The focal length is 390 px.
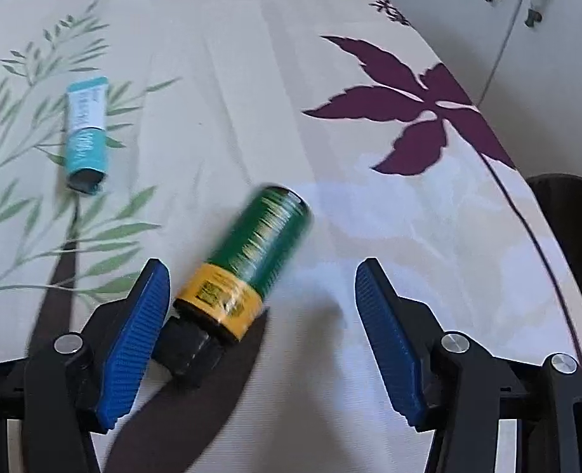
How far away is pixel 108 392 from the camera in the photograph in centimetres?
6.9

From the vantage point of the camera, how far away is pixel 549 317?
0.134 metres

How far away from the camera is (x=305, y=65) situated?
206mm

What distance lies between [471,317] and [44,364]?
0.135 m

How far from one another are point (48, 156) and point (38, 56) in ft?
0.351

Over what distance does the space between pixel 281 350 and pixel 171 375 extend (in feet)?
0.119

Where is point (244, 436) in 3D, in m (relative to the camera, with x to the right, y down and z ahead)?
(-0.013, 0.062, 0.109)

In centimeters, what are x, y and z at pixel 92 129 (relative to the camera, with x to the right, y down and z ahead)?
(-8.9, -4.6, 15.5)

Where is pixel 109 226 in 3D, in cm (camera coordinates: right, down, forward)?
(-7.1, -0.2, 14.2)

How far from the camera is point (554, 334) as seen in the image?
13.0 centimetres

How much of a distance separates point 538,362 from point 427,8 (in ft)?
2.050

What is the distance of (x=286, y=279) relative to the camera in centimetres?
13.8

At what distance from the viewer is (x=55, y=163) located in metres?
0.156

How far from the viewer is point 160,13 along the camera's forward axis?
23.4 centimetres

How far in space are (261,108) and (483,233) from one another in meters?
0.119

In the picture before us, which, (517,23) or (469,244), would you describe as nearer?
(469,244)

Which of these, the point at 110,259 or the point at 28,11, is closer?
the point at 110,259

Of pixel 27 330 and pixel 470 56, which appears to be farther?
pixel 470 56

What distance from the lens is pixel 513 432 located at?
0.363ft

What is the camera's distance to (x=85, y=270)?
0.430 ft

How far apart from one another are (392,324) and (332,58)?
17.4cm

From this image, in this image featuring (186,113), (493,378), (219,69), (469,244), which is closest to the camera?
(493,378)

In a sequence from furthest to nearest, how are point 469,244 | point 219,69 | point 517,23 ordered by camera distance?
1. point 517,23
2. point 219,69
3. point 469,244
